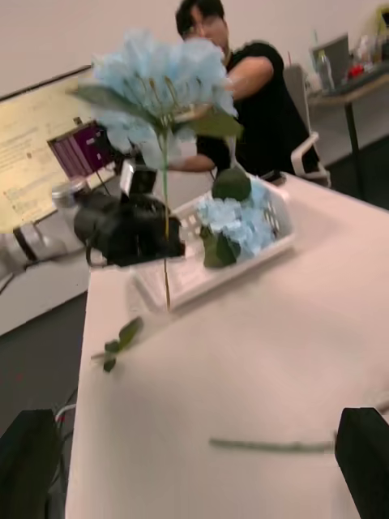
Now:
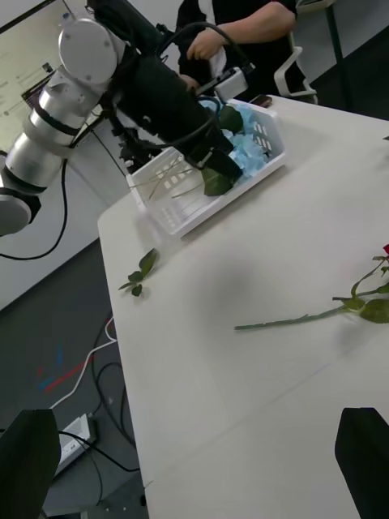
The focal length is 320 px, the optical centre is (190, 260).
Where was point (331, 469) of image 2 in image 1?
out of view
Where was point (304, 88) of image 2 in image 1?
[318, 170]
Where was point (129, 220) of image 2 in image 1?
[121, 280]
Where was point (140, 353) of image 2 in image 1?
[95, 450]
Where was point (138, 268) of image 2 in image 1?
[118, 338]
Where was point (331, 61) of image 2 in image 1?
[346, 148]
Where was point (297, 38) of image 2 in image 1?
[315, 125]
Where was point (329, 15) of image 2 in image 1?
[348, 110]
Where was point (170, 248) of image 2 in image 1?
[157, 320]
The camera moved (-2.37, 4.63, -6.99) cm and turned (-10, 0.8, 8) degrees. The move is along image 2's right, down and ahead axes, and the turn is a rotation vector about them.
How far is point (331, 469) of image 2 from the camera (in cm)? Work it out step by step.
In image 1: out of view, so can't triangulate
Estimated depth ≈ 34.2 cm
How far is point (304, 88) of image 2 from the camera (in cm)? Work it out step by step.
In image 1: (318, 170)
Lens distortion: small
Without the rotation = (318, 170) rotated by (10, -0.8, -8) degrees = (303, 88)
Disparity in x = 303 - 304 = -1 px, too small to triangulate
Estimated depth ≈ 143.0 cm
